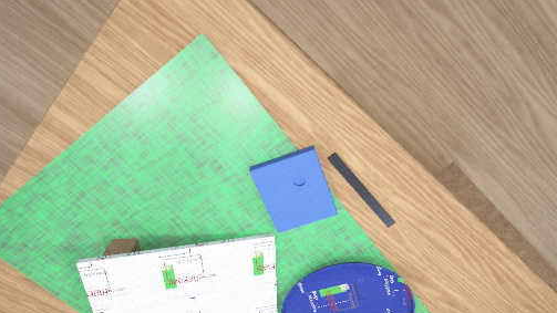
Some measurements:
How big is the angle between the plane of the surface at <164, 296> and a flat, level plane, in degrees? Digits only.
10

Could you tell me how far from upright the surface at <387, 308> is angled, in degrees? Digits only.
89

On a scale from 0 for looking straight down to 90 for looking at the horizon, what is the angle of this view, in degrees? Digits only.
25

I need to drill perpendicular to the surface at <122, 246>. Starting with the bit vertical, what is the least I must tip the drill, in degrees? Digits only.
90

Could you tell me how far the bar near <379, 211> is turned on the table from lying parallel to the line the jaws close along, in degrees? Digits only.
52

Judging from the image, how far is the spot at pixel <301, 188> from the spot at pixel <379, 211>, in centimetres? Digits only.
10.5

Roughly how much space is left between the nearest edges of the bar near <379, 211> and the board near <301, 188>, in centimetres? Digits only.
1.0

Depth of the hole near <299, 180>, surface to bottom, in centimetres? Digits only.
0.3

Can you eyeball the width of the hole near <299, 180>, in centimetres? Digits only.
1.4

